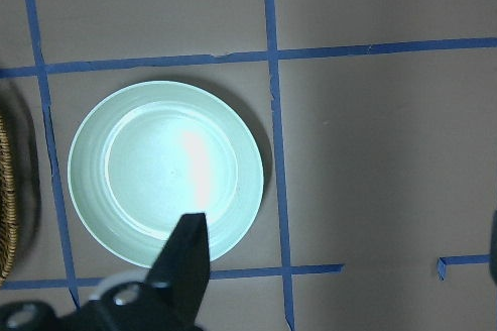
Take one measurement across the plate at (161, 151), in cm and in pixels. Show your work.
Actual span ≈ 19.6 cm
Edge pixels: (69, 183), (260, 162)
Apparent span = √((260 − 69)² + (183 − 162)²) = 192 px
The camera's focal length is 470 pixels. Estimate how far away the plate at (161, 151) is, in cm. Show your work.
Distance = focal length × actual span / apparent span = 470 × 19.6 / 192 = 48.0 cm
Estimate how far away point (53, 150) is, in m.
0.497
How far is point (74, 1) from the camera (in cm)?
47.2
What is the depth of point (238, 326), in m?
0.533
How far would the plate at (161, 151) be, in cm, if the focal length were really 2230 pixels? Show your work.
Distance = focal length × actual span / apparent span = 2230 × 19.6 / 192 = 227.6 cm
